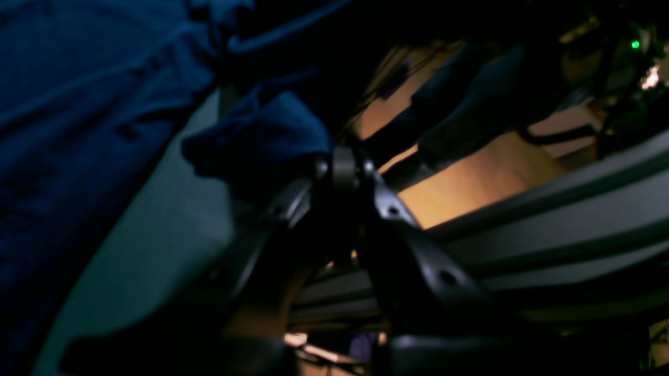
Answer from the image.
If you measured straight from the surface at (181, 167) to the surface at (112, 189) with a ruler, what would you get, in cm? about 5 cm
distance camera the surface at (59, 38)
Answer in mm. about 226 mm
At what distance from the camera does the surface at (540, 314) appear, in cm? about 14 cm
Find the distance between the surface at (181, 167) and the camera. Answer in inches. about 9 in
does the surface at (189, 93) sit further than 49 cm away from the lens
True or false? false
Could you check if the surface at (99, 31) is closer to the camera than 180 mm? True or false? false
